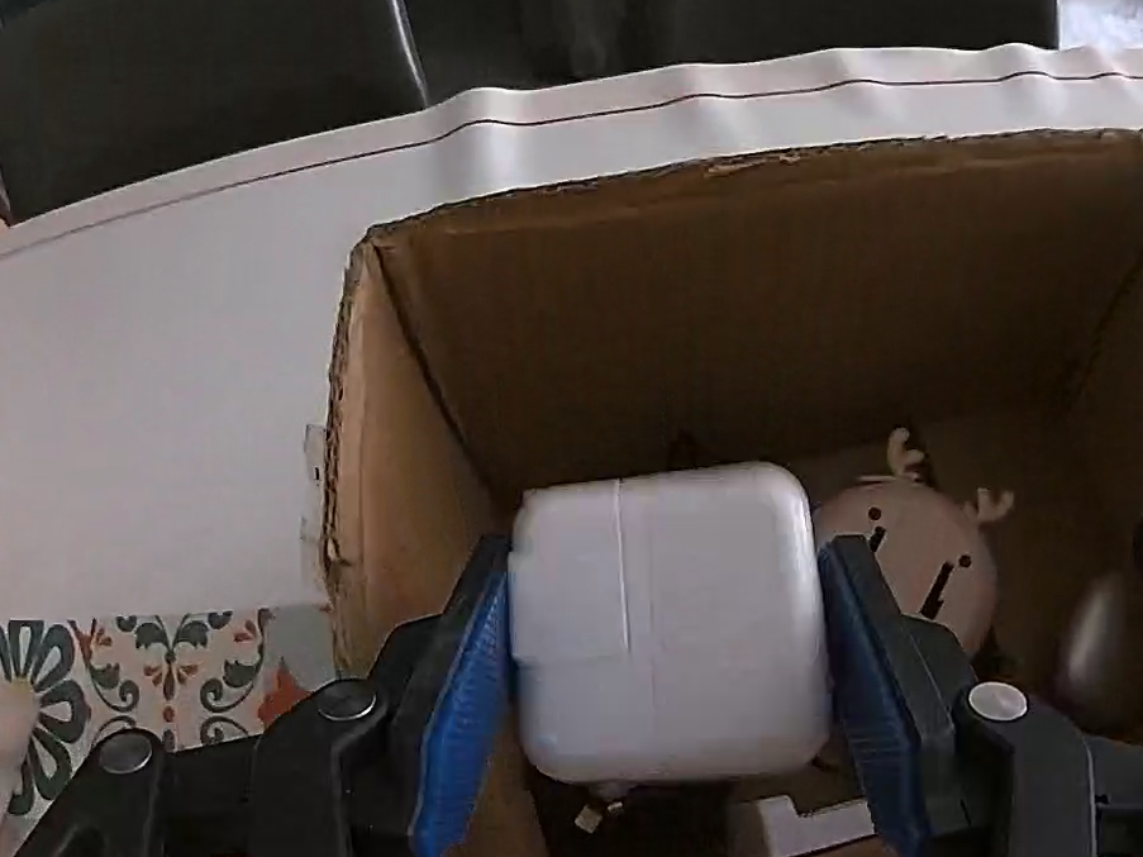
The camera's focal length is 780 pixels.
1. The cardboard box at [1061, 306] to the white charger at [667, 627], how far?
roughly 8.0 inches
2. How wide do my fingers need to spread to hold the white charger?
roughly 1.6 inches
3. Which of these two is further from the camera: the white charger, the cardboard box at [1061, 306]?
the cardboard box
